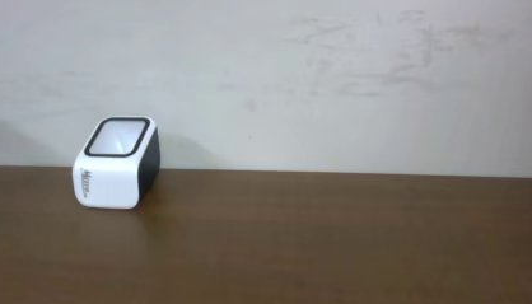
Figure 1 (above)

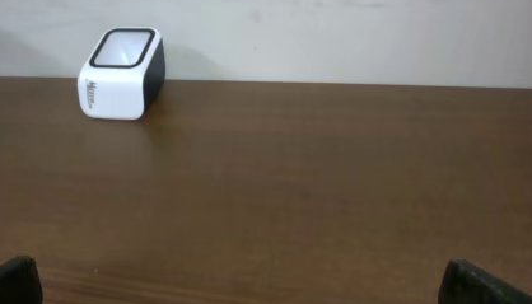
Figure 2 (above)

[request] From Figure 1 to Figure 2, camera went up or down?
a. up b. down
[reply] b
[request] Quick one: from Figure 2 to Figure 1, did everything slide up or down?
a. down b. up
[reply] a
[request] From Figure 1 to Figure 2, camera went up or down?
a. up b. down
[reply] b
